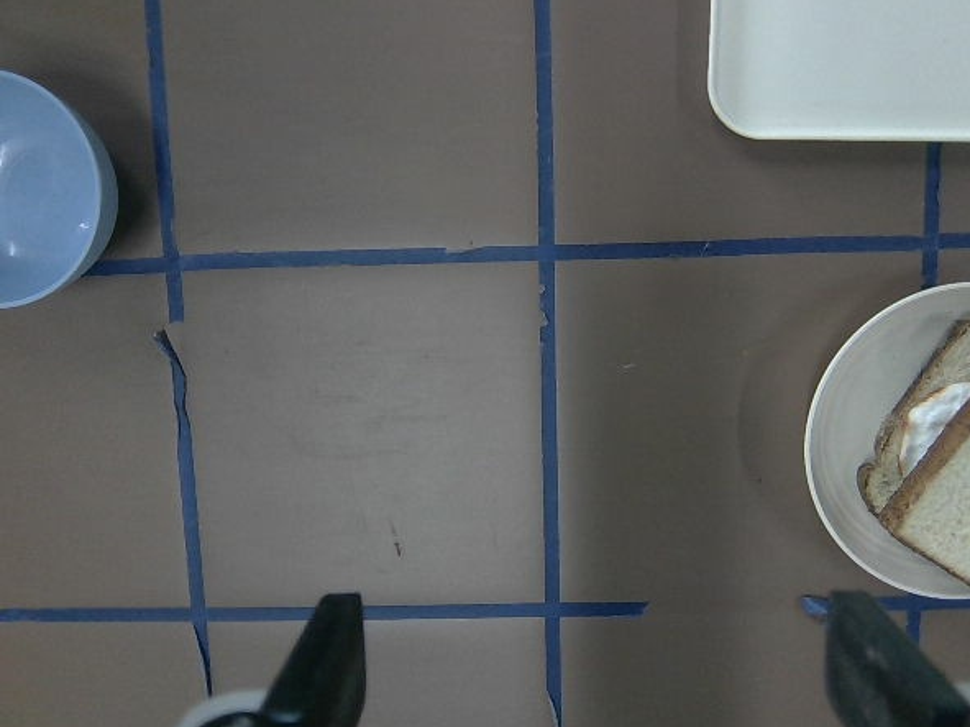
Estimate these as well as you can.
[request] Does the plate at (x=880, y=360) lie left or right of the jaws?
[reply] right
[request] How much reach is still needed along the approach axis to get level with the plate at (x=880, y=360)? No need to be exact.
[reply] approximately 0.33m
